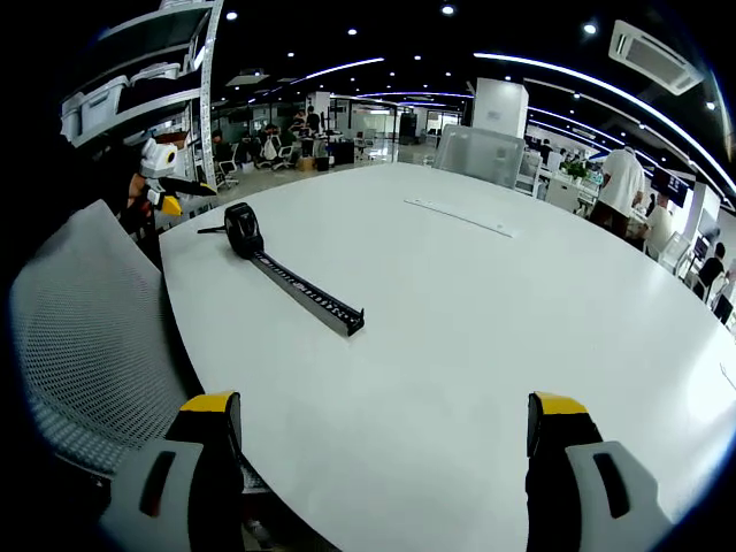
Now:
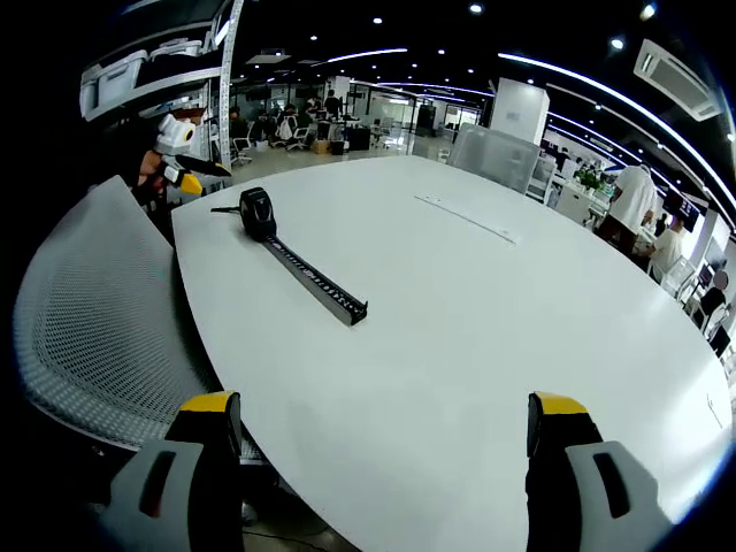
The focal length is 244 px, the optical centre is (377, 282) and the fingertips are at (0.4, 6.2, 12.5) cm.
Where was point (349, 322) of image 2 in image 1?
[345, 332]
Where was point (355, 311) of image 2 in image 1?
[351, 320]
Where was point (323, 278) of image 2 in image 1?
[315, 290]
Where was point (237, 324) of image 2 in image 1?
[227, 344]
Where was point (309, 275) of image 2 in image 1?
[300, 288]
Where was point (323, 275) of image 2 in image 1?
[315, 286]
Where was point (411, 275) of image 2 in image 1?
[406, 278]
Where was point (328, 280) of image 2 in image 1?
[320, 290]
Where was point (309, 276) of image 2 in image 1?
[300, 289]
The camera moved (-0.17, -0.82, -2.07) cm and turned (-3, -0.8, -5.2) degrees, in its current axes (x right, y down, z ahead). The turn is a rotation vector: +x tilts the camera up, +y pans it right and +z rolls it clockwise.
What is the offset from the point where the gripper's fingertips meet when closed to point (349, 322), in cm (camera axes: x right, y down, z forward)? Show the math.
Match in image 1: (345, 332)
Lens distortion: small
Corrected for the turn = (345, 332) rotated by (3, 0.8, 5.2) degrees = (345, 316)
Parallax in y = 316 - 322 = -6 px, too small to triangulate
Depth ~ 27.7 cm
Right of the camera = (x - centre x) * depth / focal length = (349 - 377) * 27.7 / 244 = -3.2 cm
Down from the camera = (y - centre y) * depth / focal length = (322 - 282) * 27.7 / 244 = 4.5 cm
From the fingertips = (right, down, depth) - fingertips = (-3.2, 4.5, 27.7) - (0.4, 6.2, 12.5) = (-3.6, -1.7, 15.2) cm
Is that point where the fingertips would close? no
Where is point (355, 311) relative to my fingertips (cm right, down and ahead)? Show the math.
Match in image 1: (351, 320)
Lens distortion: small
Corrected for the turn = (351, 320) rotated by (3, 0.8, 5.2) degrees = (352, 305)
Parallax in y = 305 - 311 = -6 px, too small to triangulate
Depth ~ 27.7 cm
Right of the camera = (x - centre x) * depth / focal length = (355 - 377) * 27.7 / 244 = -2.5 cm
Down from the camera = (y - centre y) * depth / focal length = (311 - 282) * 27.7 / 244 = 3.3 cm
From the fingertips = (right, down, depth) - fingertips = (-2.5, 3.3, 27.7) - (0.4, 6.2, 12.5) = (-2.9, -2.9, 15.2) cm
Is that point where the fingertips would close? no
